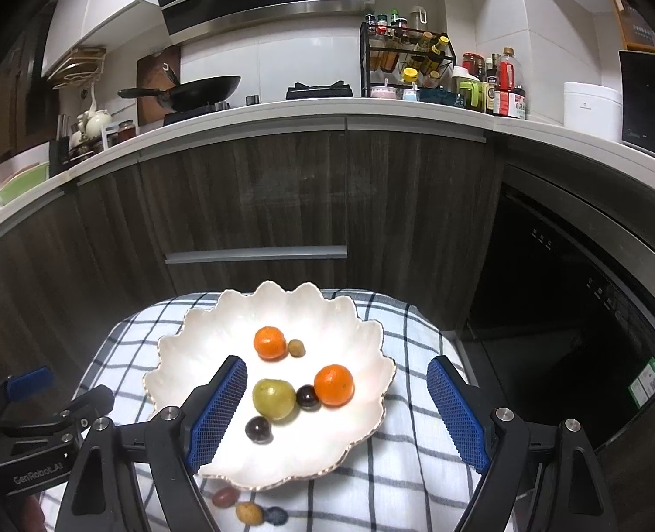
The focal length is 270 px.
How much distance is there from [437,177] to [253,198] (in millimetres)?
472

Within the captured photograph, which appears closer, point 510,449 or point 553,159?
point 510,449

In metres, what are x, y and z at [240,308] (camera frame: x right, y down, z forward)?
(-0.127, 0.061, 0.375)

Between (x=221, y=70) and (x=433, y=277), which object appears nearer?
(x=433, y=277)

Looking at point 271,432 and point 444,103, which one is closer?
point 271,432

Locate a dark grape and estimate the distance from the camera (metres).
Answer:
(308, 397), 0.267 metres

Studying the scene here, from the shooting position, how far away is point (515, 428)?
0.056 metres

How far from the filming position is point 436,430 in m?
0.236

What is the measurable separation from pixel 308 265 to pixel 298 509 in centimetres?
62.7

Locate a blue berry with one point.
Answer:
(275, 516)

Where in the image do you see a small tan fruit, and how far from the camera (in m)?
(296, 348), 0.339 m

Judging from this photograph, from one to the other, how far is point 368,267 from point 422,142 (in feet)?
1.227

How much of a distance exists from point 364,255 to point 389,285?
0.432 ft

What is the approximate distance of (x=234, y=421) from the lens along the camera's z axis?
0.852 feet

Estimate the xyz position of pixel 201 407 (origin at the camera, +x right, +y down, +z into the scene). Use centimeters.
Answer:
(-4.2, 4.6, 7.3)

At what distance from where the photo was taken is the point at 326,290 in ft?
1.563

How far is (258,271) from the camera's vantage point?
30.49 inches

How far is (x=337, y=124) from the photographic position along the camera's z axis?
56.2 centimetres

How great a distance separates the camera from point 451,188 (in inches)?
24.59

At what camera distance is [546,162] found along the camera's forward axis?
37.1cm
